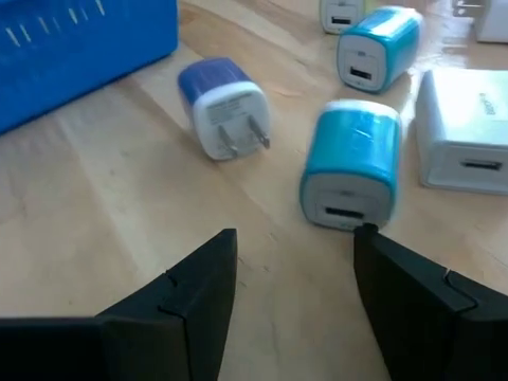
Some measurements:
<question>To approach the teal charger block at (350, 165) from the side facing the purple-capped charger at (223, 108), do I come in from the left or right, in the camera view?</question>
<answer>Left</answer>
<question>With only leftward moves allowed in the camera's view, which of the purple-capped charger at (223, 108) or the teal charger block at (350, 165) should be moved to close the gap between them?</question>
<answer>The teal charger block</answer>
<question>Would you need to subtract from the white block at (479, 129)'s x-coordinate to reach the centre's x?</question>
<answer>Yes</answer>
